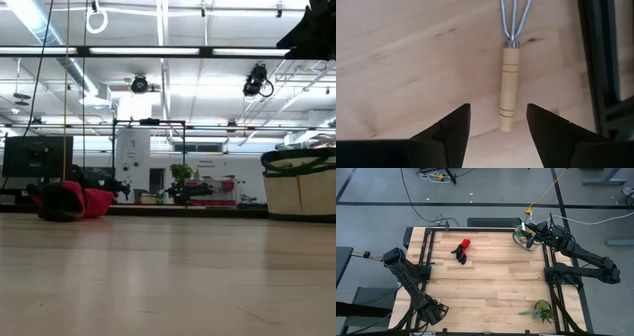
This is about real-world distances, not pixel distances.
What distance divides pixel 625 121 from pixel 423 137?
21.3 cm

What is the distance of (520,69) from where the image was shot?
0.174m

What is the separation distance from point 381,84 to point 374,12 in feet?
0.250

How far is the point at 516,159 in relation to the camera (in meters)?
0.215

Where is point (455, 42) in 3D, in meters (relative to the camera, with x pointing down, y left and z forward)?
(-0.046, 0.034, 0.162)

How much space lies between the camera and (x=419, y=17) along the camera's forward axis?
0.153 meters

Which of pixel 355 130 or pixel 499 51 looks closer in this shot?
pixel 499 51

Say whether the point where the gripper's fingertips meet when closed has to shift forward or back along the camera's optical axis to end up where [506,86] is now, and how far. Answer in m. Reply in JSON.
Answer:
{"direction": "forward", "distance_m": 0.054}

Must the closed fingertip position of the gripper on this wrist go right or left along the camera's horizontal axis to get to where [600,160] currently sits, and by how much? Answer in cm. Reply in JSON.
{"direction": "right", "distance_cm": 2.5}

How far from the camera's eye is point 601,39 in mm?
153

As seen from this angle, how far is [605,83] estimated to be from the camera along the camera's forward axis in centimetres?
16.5

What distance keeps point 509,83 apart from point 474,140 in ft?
0.311

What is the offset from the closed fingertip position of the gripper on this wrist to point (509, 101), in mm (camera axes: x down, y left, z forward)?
(-1, -15, 57)

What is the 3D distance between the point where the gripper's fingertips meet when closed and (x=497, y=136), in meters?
0.105

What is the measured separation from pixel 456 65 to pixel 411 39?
0.175ft

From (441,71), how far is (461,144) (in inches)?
4.20

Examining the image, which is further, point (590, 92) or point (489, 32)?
point (590, 92)

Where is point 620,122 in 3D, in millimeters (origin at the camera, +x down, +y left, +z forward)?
(42, -151, 169)

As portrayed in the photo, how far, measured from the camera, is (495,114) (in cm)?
19.1

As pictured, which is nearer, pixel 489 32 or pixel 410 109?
pixel 489 32

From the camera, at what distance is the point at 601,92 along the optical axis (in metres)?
0.170

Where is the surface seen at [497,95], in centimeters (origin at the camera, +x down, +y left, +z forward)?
(1.2, -1.3, 18.3)

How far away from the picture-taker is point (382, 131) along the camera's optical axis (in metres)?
0.192

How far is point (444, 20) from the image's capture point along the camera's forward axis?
0.154m
